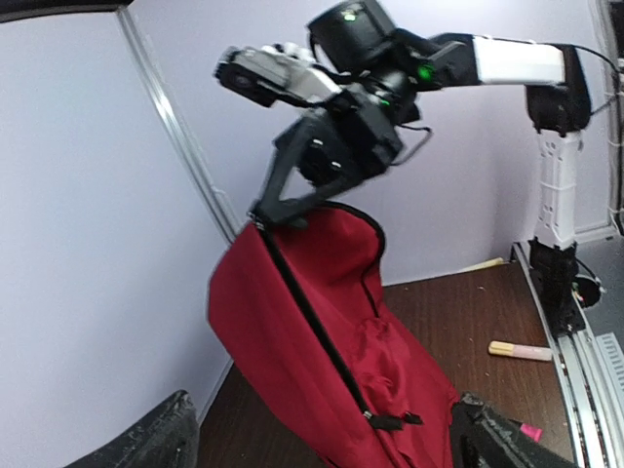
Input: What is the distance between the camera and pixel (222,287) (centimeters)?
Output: 23.7 cm.
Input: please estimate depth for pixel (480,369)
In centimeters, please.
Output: 49.8 cm.
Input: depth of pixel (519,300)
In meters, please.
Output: 0.580 m.
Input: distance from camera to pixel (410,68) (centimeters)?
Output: 27.1 cm.
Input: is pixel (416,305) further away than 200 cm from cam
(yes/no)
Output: No.
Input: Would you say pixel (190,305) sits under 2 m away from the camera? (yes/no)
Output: Yes.
